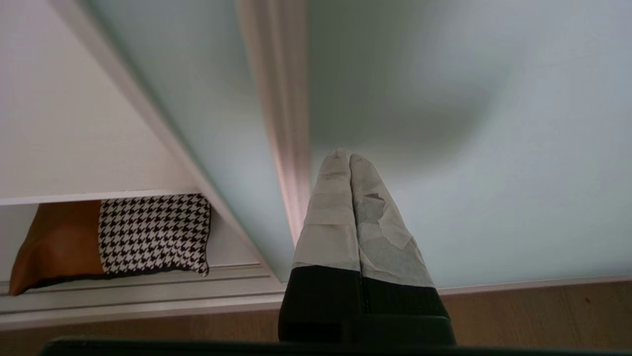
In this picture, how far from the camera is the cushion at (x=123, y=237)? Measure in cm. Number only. 68.7
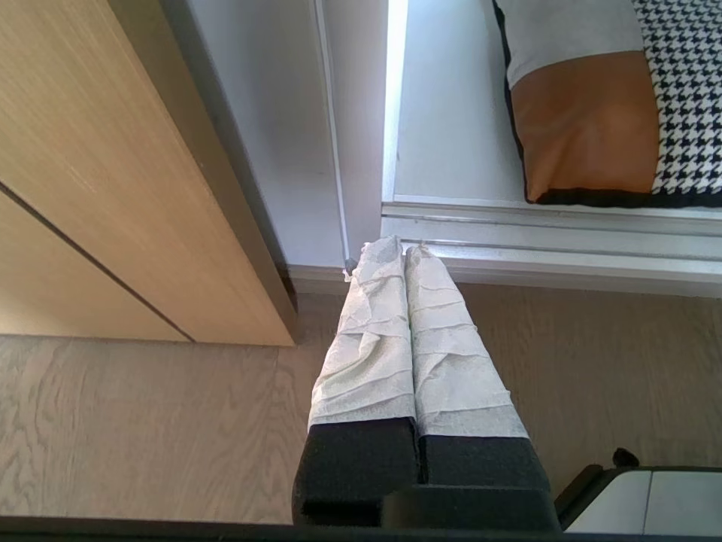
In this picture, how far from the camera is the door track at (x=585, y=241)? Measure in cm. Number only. 74.5
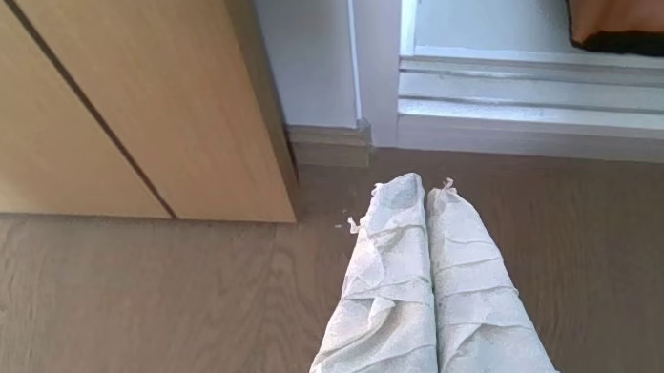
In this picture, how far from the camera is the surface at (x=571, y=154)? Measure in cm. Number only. 81.9
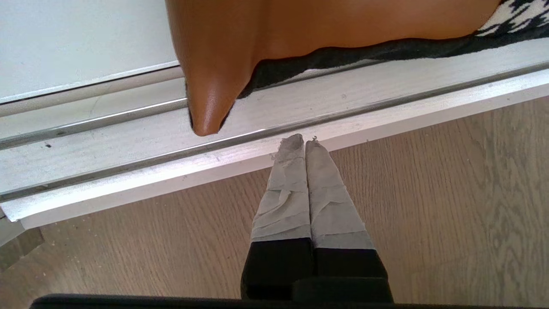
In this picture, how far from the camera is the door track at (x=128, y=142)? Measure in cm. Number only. 23.0
